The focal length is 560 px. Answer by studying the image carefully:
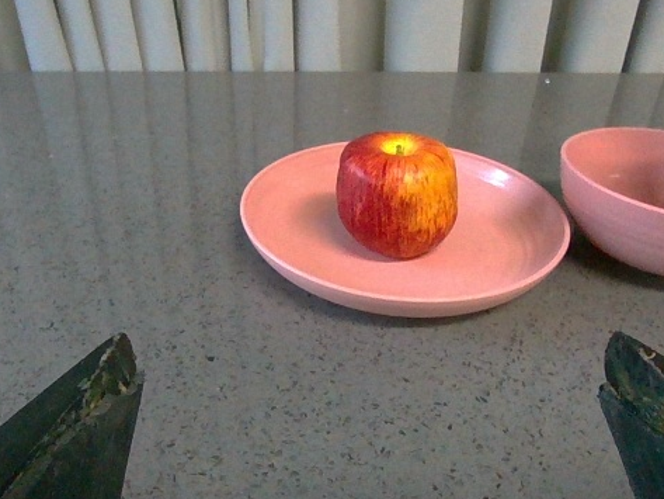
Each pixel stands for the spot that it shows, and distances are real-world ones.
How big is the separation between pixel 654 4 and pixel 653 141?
0.430m

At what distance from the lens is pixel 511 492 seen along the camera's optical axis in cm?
21.4

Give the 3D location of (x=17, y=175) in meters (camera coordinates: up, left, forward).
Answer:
(0.060, 0.255, 0.439)

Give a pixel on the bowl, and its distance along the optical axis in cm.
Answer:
(661, 231), 29.2 cm

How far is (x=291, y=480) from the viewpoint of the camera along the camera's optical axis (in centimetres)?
21.5

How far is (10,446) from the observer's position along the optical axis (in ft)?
0.230

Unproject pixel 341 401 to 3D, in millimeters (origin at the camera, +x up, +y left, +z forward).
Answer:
(-66, -4, 249)

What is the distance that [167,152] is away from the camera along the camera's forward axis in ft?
1.596

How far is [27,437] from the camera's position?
72 millimetres

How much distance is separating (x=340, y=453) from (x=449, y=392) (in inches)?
2.36

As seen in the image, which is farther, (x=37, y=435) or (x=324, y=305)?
(x=324, y=305)

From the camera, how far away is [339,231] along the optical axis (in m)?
0.361

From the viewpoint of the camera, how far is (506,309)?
1.014 ft

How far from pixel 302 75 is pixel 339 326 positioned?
498 millimetres

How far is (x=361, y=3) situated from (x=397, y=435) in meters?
0.612

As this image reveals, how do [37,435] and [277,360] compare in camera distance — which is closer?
[37,435]

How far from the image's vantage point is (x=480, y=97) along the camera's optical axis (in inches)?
25.38

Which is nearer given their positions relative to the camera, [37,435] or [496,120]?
[37,435]

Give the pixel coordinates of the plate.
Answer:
(324, 276)
